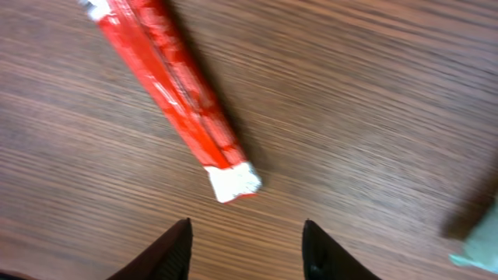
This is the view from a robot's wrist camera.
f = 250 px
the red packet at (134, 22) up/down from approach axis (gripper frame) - 7.2 centimetres up
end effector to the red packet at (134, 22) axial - 3.3 centimetres
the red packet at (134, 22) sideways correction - 4.3 centimetres left
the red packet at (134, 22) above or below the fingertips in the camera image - above
